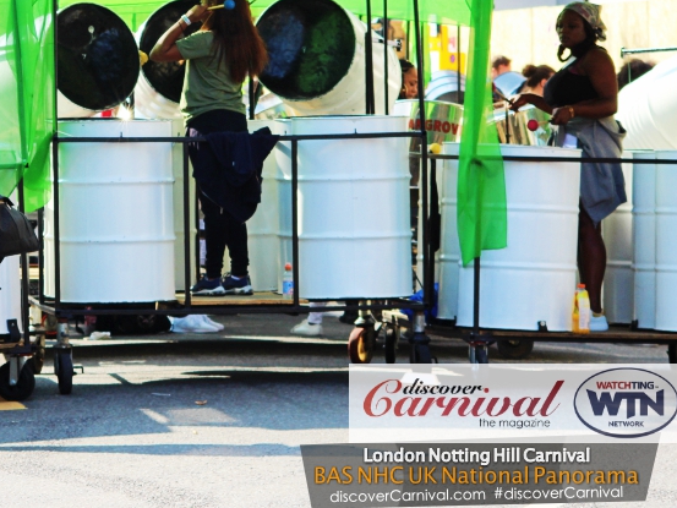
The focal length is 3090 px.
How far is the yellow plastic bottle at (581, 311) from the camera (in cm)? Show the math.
Endpoints: (581, 283), (581, 333)
Physical size ≈ 26.0 cm
Size in pixels = 333 - 283 = 50 px
Depth = focal length * physical size / size in pixels = 3090 * 26.0 / 50 = 1606.8 cm
